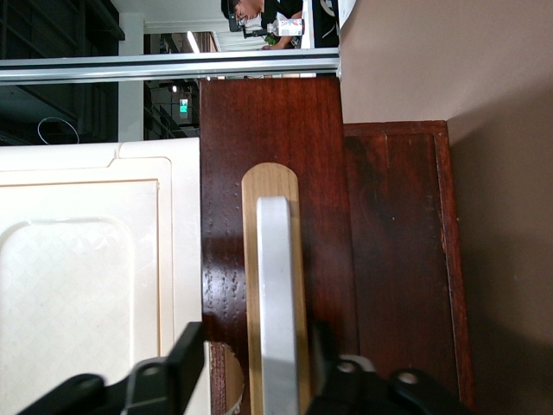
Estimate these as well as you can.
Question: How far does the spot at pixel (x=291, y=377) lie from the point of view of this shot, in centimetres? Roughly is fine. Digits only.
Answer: 14

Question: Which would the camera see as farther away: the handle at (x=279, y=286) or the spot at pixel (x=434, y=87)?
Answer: spot at pixel (x=434, y=87)

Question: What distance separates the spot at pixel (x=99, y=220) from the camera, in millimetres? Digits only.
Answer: 277

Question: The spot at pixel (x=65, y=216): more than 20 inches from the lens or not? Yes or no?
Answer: No

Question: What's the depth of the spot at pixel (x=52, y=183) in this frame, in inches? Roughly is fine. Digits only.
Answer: 11

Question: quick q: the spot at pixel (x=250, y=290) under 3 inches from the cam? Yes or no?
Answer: No

